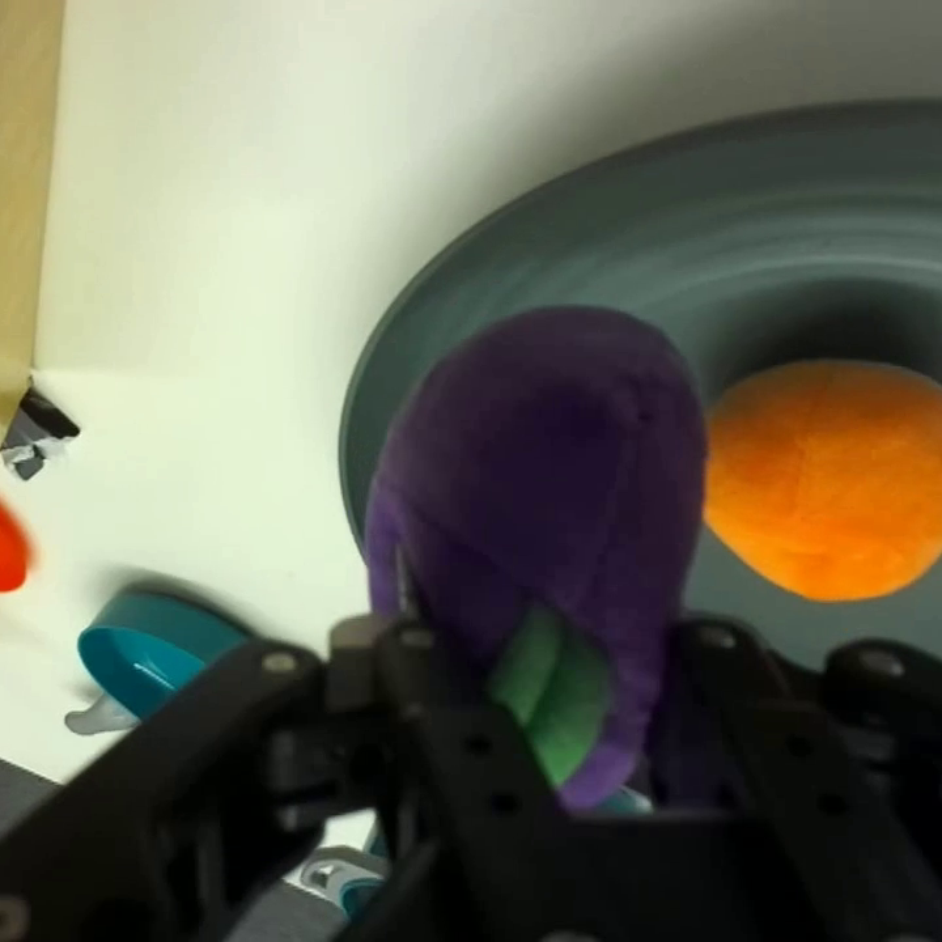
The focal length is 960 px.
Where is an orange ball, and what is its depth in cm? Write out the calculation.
Pixel: (844, 442)
Endpoints: (838, 600), (848, 361)
Size in the image = √((848 − 838)² + (600 − 361)²) = 239 px
True size ≈ 5.3 cm
Distance from the camera = focal length × true size / size in the image = 960 × 5.3 / 239 = 21.3 cm
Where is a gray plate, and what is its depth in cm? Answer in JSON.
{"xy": [926, 237], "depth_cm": 19.7}
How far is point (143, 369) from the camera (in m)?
0.34
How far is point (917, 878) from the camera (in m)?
0.08
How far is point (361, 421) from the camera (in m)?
0.29
